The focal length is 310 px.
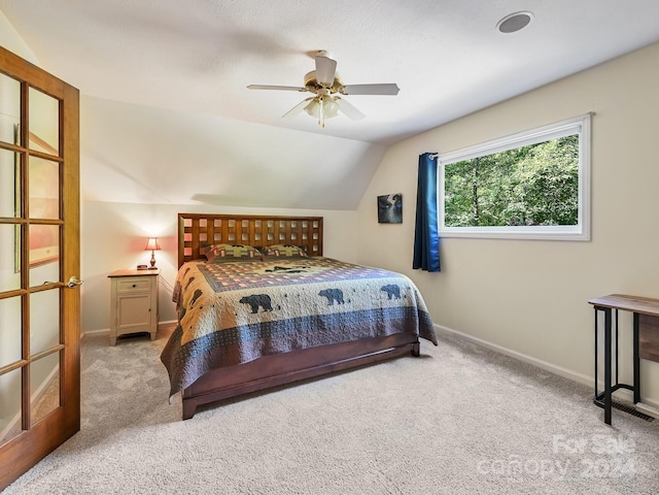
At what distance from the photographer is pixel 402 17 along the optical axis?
70.5 inches

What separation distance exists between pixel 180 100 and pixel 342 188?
100 inches

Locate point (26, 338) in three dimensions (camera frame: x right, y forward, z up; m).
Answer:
(-1.55, 1.57, -0.47)

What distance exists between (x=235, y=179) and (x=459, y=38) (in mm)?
3043

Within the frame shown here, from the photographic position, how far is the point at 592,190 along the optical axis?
2414 millimetres

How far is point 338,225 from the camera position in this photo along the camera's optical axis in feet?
17.3

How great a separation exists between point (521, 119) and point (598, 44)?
795 mm

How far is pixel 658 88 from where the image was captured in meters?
2.07

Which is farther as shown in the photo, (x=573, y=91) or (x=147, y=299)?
(x=147, y=299)

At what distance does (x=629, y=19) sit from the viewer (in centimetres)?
184

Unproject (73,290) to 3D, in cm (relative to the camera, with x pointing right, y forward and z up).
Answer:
(-151, 181, -25)

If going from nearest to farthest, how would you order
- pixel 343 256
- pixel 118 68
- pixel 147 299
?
pixel 118 68
pixel 147 299
pixel 343 256

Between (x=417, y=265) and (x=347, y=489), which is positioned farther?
(x=417, y=265)

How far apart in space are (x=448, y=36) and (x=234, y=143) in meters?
2.58

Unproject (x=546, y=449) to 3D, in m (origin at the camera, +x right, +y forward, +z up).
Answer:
(1.20, 1.71, -1.12)

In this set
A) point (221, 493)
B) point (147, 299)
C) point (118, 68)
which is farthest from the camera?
point (147, 299)

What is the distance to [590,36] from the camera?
78.5 inches

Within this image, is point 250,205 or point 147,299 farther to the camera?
point 250,205

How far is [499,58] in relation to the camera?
223 cm

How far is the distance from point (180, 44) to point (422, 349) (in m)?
3.28

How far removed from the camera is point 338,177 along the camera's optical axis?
4652mm

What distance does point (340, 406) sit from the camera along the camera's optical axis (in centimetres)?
212

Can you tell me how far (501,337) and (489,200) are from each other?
1.42 meters
